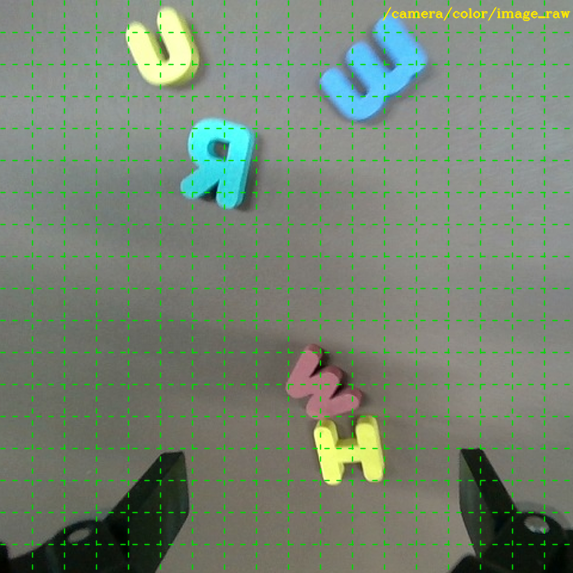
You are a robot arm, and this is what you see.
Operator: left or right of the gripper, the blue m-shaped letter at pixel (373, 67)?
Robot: right
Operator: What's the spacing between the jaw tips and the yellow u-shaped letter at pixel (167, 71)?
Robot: 6.3 inches
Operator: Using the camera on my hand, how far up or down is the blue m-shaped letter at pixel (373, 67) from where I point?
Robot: 5.6 inches up
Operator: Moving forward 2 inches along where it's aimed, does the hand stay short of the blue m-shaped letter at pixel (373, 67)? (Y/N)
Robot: N
